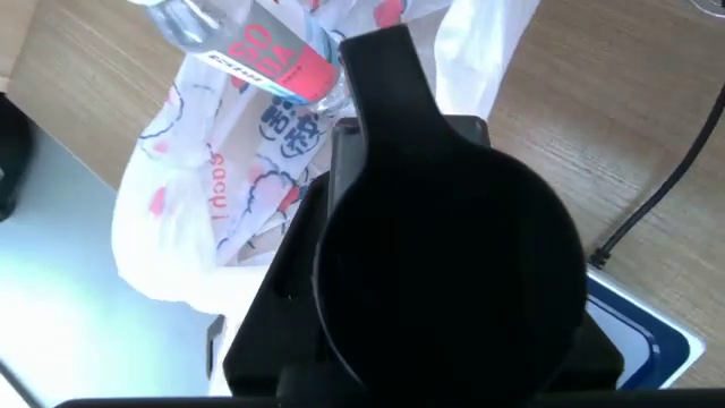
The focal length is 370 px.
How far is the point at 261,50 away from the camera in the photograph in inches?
7.85

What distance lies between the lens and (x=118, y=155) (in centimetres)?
37.6

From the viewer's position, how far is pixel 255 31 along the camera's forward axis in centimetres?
18.8

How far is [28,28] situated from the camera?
420 millimetres

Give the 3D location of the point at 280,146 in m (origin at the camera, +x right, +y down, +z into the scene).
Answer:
(-0.073, -0.050, 0.332)

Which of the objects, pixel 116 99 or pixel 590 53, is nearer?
pixel 590 53

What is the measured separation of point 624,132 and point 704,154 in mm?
45

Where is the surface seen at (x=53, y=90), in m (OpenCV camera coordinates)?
(-0.344, -0.125, 0.407)

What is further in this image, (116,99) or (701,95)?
(116,99)

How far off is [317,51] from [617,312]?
0.758ft

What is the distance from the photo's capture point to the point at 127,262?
26.3cm

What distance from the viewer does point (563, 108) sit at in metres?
0.25

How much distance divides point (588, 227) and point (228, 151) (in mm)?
298

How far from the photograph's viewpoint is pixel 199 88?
30.7 centimetres

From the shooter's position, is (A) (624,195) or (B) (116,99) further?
(B) (116,99)

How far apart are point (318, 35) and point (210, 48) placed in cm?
8.4

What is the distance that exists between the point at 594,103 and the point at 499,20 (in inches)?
3.33

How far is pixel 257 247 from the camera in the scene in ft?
1.12

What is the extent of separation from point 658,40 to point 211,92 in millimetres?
325

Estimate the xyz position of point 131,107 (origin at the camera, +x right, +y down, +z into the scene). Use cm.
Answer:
(-23.1, -9.6, 36.9)

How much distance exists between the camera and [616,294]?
0.19 m
